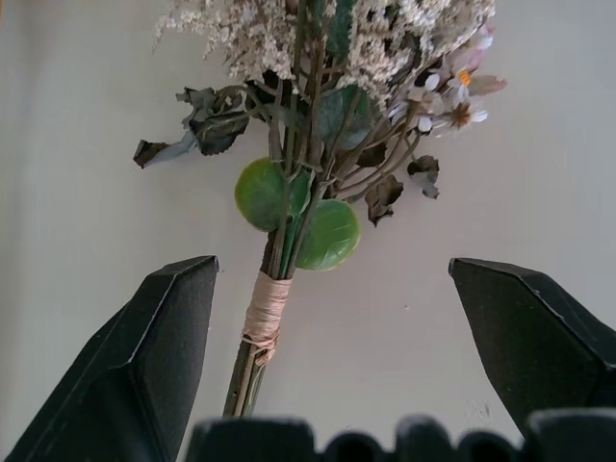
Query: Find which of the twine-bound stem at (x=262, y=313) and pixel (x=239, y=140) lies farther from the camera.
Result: pixel (x=239, y=140)
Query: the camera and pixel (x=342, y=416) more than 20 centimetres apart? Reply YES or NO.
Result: NO
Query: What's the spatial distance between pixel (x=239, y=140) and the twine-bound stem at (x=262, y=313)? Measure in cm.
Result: 8.4
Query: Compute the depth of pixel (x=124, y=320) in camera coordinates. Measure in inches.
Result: 2.6
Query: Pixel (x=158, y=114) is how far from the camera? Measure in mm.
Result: 183
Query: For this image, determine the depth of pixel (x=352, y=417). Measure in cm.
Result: 17.2
